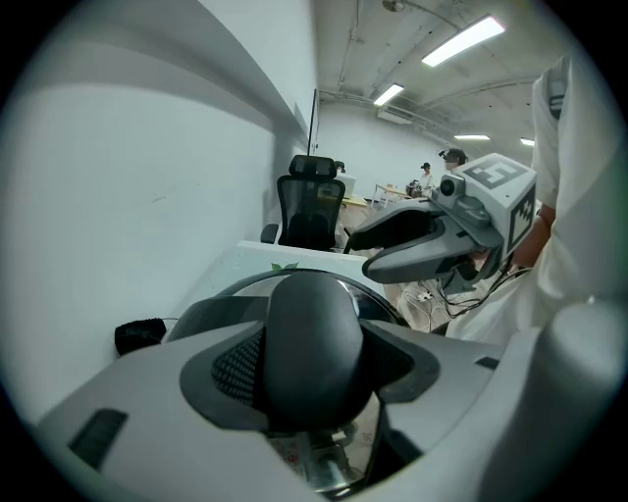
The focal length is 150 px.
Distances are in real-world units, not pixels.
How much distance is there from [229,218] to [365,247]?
68.7cm

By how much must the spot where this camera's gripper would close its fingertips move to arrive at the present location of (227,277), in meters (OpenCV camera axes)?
(-0.300, 0.046, 0.350)

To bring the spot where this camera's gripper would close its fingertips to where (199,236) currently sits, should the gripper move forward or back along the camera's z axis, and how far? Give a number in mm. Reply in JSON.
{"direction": "forward", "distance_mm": 353}

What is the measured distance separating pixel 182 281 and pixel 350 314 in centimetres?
53.3

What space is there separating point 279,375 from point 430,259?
13.3 centimetres

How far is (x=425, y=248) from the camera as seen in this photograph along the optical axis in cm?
10.6

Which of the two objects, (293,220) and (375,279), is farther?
(293,220)

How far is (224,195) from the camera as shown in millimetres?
584

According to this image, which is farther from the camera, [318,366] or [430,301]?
[430,301]

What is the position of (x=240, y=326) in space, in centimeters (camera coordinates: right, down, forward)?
(-4.8, 5.3, 8.7)

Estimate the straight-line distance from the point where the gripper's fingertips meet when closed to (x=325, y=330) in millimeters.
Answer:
17

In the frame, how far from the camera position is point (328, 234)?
3.982 ft

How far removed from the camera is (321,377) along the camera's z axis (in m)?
0.07

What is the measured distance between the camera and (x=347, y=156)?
4105mm

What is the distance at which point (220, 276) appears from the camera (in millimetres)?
461

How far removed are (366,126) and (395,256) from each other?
5.52 metres

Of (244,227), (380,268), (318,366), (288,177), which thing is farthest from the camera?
(288,177)

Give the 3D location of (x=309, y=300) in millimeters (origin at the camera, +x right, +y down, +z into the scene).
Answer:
(-2, 38, 106)

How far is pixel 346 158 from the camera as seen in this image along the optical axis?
13.537 ft

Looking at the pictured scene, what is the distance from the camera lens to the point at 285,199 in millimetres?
1079

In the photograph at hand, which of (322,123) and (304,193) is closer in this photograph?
(304,193)

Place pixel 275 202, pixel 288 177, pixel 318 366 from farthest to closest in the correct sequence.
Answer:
pixel 275 202, pixel 288 177, pixel 318 366

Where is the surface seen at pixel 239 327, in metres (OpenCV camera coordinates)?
(-0.048, 0.053, 0.086)

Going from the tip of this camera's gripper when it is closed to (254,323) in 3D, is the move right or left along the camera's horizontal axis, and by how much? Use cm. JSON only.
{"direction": "left", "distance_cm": 4.9}

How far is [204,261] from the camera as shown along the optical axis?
1.636ft

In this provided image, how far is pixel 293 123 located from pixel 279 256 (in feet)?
4.65

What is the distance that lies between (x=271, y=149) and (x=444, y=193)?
1288 mm
